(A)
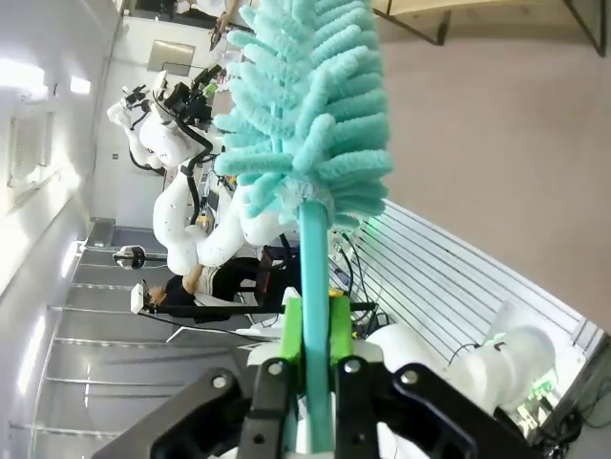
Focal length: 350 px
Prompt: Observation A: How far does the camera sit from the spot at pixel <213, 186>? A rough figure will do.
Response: 3.0 m

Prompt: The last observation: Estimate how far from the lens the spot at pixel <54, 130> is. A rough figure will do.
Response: 2.9 m

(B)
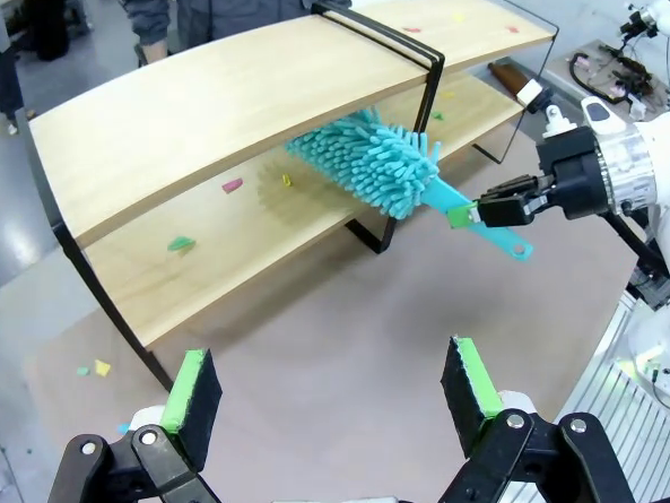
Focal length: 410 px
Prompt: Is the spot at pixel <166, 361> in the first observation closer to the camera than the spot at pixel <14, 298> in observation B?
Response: No

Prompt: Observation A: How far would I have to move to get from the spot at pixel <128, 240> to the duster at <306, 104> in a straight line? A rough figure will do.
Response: 6.1 m

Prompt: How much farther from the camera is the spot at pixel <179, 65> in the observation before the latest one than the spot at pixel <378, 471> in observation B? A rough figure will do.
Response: 4.5 m

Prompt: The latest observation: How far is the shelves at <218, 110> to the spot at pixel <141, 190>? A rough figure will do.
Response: 0.1 m

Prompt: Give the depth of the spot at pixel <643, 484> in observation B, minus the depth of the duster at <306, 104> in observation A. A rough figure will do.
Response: 0.5 m

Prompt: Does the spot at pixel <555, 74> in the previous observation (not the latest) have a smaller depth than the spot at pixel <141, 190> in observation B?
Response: No

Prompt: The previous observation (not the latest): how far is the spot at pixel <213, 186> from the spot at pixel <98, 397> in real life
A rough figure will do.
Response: 2.2 m

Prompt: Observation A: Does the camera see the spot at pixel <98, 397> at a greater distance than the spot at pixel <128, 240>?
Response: No

